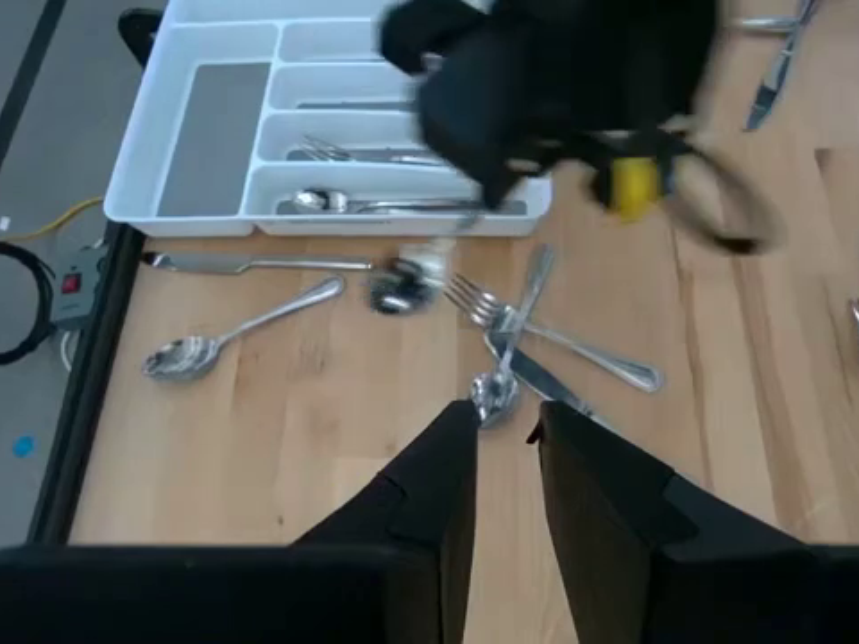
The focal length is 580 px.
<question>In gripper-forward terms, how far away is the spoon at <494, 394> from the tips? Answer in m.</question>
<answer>0.313 m.</answer>
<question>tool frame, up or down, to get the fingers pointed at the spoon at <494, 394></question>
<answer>Down.</answer>
